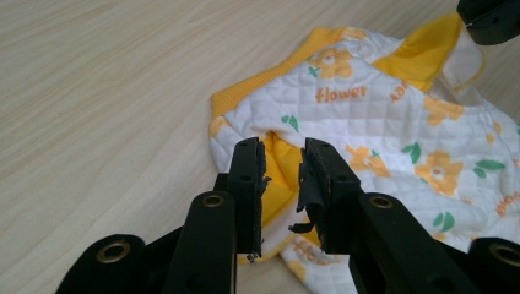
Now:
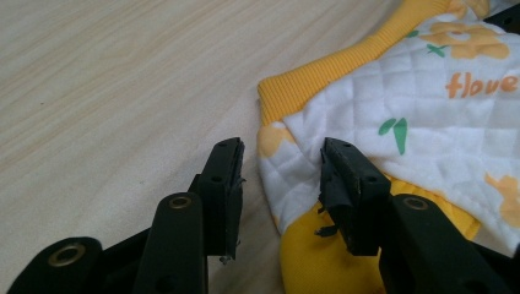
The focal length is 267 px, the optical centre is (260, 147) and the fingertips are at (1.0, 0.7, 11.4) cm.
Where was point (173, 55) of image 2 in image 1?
[151, 78]
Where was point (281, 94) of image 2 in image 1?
[223, 100]
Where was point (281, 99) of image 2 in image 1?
[223, 103]
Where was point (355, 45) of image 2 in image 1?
[275, 67]
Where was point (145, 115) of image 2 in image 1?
[133, 118]
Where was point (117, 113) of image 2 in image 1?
[113, 117]
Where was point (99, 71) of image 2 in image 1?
[100, 90]
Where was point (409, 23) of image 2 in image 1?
[309, 52]
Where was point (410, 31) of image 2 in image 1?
[309, 56]
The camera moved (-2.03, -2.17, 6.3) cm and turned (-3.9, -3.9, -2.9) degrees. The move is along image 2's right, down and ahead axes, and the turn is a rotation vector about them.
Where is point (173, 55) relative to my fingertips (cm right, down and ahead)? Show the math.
Same point in image 1: (151, 78)
Lens distortion: small
With the camera's turn undone = (151, 78) rotated by (3.9, 3.9, 2.9) degrees = (174, 55)
Shift in x = 174 − 173 = 1 px, too small to triangulate
Depth ≈ 13.5 cm
Right of the camera = (x − centre x) × depth / focal length = (173 − 260) × 13.5 / 267 = -4.4 cm
Down from the camera = (y − centre y) × depth / focal length = (55 − 147) × 13.5 / 267 = -4.7 cm
Offset = (right, down, depth) − fingertips = (-4.4, -4.7, 13.5) − (1.0, 0.7, 11.4) = (-5.4, -5.4, 2.1) cm
Between the fingers? no
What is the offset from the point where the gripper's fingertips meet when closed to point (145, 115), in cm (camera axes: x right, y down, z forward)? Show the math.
Same point in image 1: (133, 118)
Lens distortion: small
With the camera's turn undone = (133, 118) rotated by (3.9, 3.9, 2.9) degrees = (155, 95)
Shift in y = 95 − 115 = -20 px
Pixels from centre = 95 − 147 = -52 px
Depth = (focal length × move down − pixels from centre × move ahead) / shift = (267 × (-2.17) − (-52) × 6.3) / (-20) = (-579.39 − (-327.6)) / (-20) = -251.79 / (-20) = 12.6 cm
Right of the camera = (x − centre x) × depth / focal length = (145 − 260) × 12.6 / 267 = -5.4 cm
Down from the camera = (y − centre y) × depth / focal length = (115 − 147) × 12.6 / 267 = -1.5 cm
Offset = (right, down, depth) − fingertips = (-5.4, -1.5, 12.6) − (1.0, 0.7, 11.4) = (-6.4, -2.2, 1.2) cm
Between the fingers? no
